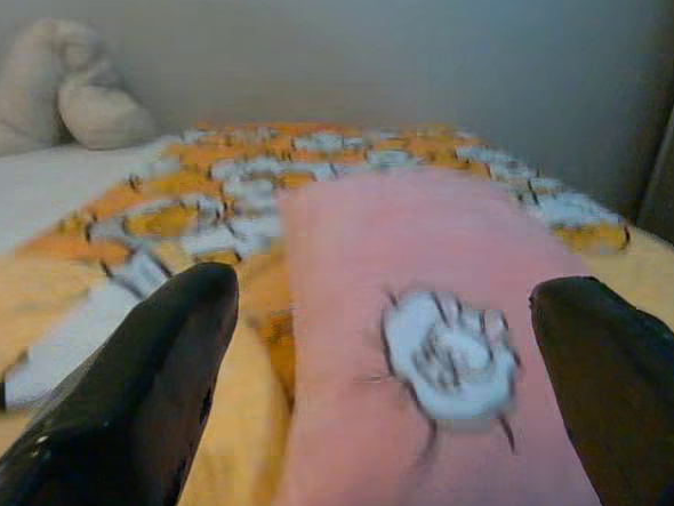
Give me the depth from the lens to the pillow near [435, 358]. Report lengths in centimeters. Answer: 24
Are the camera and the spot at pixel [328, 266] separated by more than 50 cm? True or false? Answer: false
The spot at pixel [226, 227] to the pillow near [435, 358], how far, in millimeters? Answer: 478
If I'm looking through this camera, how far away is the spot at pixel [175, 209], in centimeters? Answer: 73
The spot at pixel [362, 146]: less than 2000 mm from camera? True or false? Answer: true
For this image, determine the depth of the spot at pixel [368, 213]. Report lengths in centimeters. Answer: 36
